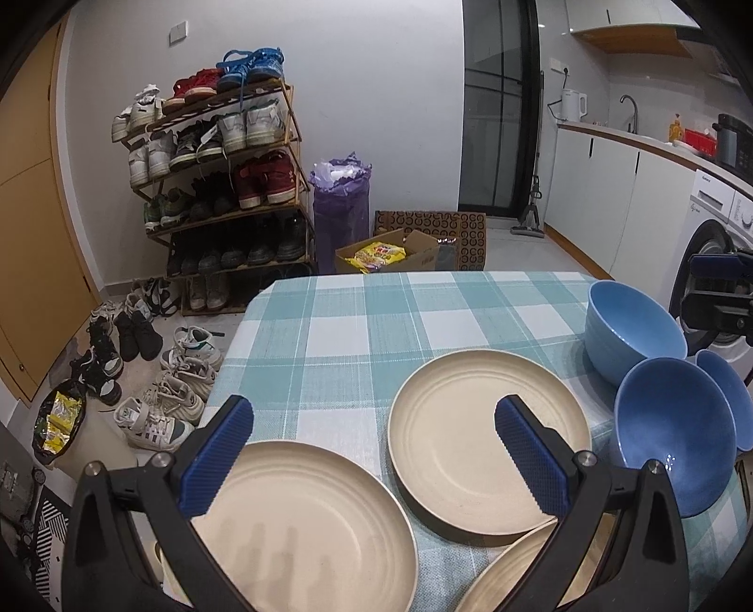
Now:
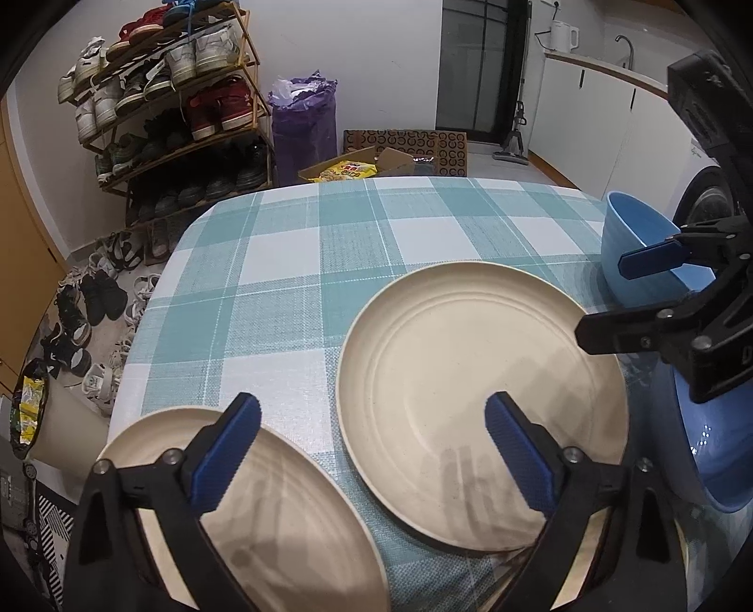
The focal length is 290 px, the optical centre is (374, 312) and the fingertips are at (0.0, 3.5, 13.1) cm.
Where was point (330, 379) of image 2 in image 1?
[379, 428]
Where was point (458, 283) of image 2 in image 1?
[470, 364]
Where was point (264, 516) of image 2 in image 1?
[330, 518]
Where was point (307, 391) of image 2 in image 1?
[363, 436]
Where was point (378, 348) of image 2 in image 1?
[413, 409]
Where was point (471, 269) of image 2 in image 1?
[481, 354]
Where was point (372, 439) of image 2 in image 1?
[408, 466]
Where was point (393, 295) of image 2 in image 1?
[424, 373]
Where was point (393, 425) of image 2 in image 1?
[423, 459]
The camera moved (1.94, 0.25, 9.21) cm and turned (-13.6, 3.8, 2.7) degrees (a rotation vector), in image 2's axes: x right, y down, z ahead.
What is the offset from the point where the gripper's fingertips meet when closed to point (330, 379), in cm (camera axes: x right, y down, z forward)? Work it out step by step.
Match in image 1: (379, 428)
Lens distortion: small
With the camera's turn undone = (379, 428) rotated by (13.6, -3.8, -2.7) degrees = (364, 354)
Parallax in x = 364 − 330 = 34 px
Pixels from centre = 364 − 374 = -10 px
Depth = (focal length × move right − pixels from centre × move ahead) ÷ parallax = (290 × 1.94 − (-10) × 9.21) ÷ 34 = (562.6 − (-92.1)) ÷ 34 = 654.7 ÷ 34 = 19.3 cm
Right of the camera ≈ -3.0 cm
Down from the camera ≈ 4.6 cm
Offset = (right, down, depth) − fingertips = (-3.0, 4.6, 19.3) − (0.0, 3.5, 13.1) = (-3.0, 1.1, 6.2) cm
Between the fingers? no
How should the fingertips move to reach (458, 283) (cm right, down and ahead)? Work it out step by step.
Match in image 1: (470, 364)
Lens distortion: small
With the camera's turn undone = (470, 364) rotated by (13.6, -3.8, -2.7) degrees = (449, 290)
Parallax in x = 449 − 458 = -9 px, too small to triangulate
Depth by eye ≈ 21.6 cm
Right of the camera ≈ 6.4 cm
Down from the camera ≈ -2.3 cm
Offset = (right, down, depth) − fingertips = (6.4, -2.3, 21.6) − (0.0, 3.5, 13.1) = (6.4, -5.8, 8.5) cm
Between the fingers? no
